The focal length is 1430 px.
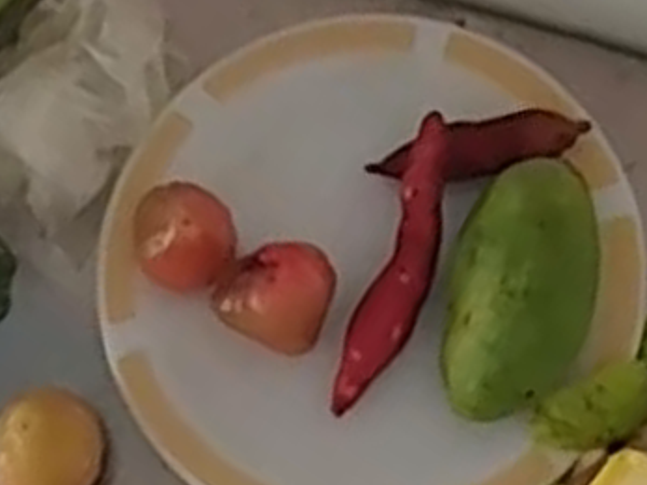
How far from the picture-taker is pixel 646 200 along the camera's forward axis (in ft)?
1.977

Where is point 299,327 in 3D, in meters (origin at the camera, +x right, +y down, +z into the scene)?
(-0.010, 0.034, 0.564)

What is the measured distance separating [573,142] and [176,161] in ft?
0.549

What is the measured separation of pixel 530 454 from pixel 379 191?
127 millimetres

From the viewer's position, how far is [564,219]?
0.553 m

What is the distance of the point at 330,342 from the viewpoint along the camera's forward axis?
0.595 meters

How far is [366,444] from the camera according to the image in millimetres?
579

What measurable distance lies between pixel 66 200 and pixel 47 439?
0.099 m

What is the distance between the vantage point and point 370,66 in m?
0.610

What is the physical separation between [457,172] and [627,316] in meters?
0.090

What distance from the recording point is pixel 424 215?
58.2cm

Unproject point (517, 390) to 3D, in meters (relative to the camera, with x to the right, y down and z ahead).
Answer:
(0.075, 0.057, 0.552)

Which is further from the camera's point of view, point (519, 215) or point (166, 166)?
point (166, 166)

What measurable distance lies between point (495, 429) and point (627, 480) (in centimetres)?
5.9

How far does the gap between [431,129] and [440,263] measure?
0.181 feet

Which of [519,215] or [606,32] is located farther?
[606,32]

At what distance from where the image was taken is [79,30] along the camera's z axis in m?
0.583

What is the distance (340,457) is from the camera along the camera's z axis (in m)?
0.578

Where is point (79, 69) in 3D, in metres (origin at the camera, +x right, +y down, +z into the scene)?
(-0.103, -0.073, 0.605)

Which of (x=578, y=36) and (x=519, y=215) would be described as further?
(x=578, y=36)

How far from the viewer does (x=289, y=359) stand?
1.956 feet
